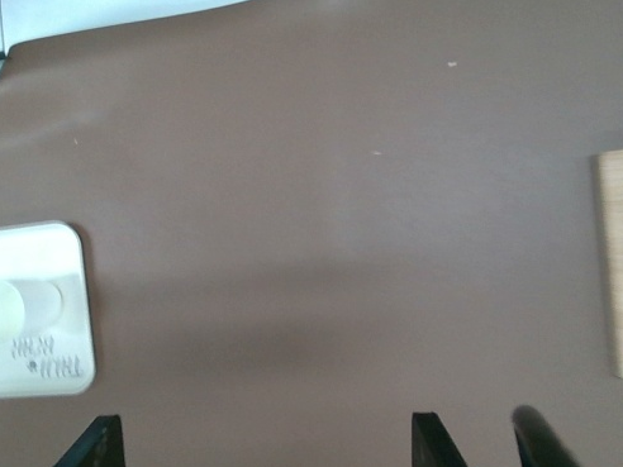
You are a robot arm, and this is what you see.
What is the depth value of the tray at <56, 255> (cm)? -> 62.5 centimetres.
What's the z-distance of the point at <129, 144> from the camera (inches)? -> 24.1 inches.
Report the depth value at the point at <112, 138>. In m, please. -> 0.615 metres.
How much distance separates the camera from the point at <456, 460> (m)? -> 0.118 metres.
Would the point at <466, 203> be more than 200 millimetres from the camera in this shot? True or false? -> True.
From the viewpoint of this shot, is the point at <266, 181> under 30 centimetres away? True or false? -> False.
